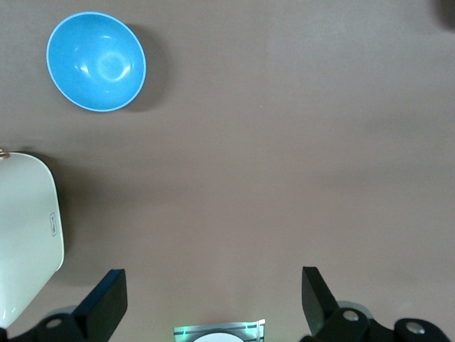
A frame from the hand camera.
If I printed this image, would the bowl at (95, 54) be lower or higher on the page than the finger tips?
higher
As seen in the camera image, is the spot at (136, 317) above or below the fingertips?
below
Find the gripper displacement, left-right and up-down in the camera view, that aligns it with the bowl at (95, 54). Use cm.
left 20.5 cm; up 20.0 cm
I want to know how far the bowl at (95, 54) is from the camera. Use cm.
approximately 45.5 cm
